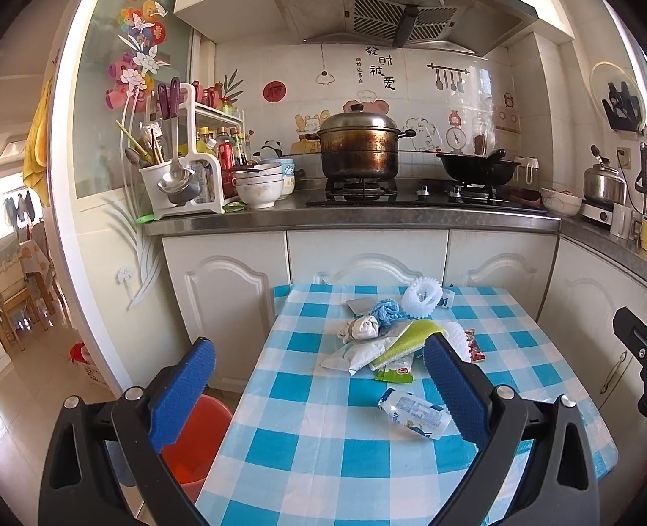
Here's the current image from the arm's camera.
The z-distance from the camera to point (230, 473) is 21.1 centimeters.
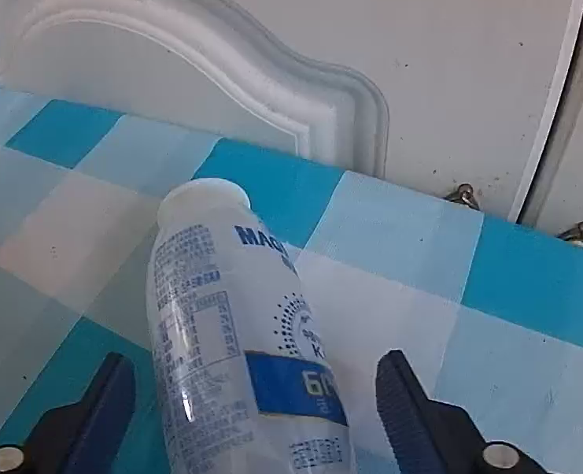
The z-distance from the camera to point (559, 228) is 17.6 centimeters.
